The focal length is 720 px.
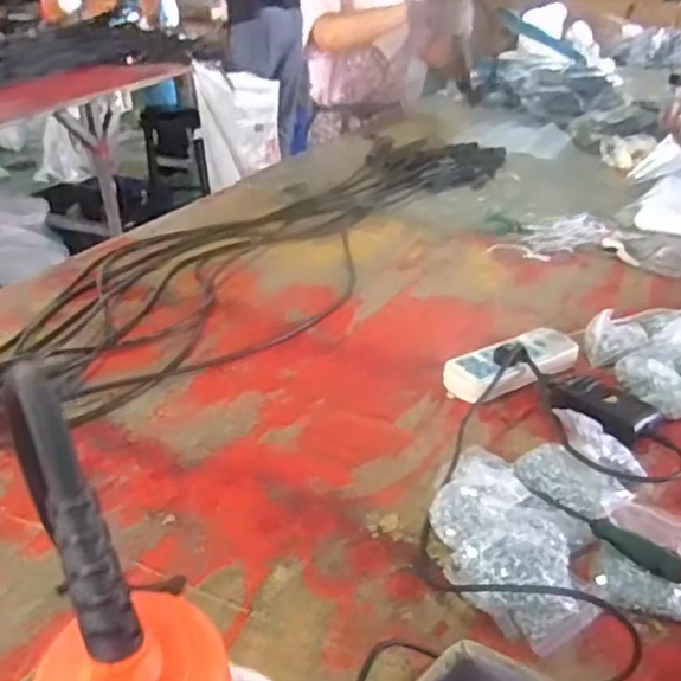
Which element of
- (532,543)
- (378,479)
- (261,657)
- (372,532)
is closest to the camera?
(261,657)

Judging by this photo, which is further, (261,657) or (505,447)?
(505,447)

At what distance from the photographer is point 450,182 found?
72.52 inches

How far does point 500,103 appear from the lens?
2.49 metres

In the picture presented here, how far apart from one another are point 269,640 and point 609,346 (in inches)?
26.96

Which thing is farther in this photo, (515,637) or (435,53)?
(435,53)

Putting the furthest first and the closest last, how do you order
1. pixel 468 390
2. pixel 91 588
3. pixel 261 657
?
1. pixel 468 390
2. pixel 261 657
3. pixel 91 588

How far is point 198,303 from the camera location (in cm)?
126.9

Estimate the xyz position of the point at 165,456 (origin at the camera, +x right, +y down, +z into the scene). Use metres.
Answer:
(-0.213, 0.144, 0.869)

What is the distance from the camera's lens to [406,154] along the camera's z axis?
1968 millimetres

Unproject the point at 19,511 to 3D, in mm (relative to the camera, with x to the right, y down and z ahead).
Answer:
(-358, 191, 784)

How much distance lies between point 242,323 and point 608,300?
1.981 ft

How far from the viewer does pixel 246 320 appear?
1219 mm

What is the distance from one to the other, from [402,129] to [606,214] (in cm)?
99.7

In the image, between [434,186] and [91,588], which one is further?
[434,186]

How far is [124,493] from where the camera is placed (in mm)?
790

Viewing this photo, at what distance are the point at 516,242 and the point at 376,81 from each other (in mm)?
1172

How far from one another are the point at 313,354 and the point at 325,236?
505mm

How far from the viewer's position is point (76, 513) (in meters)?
0.13

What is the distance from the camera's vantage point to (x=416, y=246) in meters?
1.50

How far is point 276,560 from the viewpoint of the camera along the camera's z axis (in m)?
0.69

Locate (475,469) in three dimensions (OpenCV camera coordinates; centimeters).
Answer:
(14.9, 14.6, 79.1)

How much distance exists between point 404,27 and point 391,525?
1840mm
